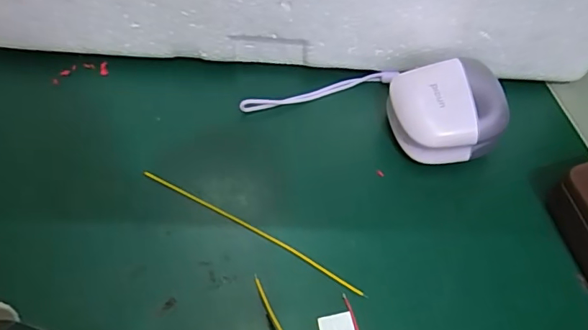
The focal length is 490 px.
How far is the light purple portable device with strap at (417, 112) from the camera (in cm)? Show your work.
Edges: (240, 110), (486, 66)
Physical size ≈ 13.9 cm
Size in pixels = √((486 - 240)² + (110 - 66)²) = 250 px
Distance from the camera = focal length · physical size / size in pixels = 490 · 13.9 / 250 = 27.2 cm
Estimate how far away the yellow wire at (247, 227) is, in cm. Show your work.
Edges: (146, 171), (363, 293)
Physical size ≈ 12.3 cm
Size in pixels = √((363 - 146)² + (293 - 171)²) = 249 px
Distance from the camera = focal length · physical size / size in pixels = 490 · 12.3 / 249 = 24.2 cm
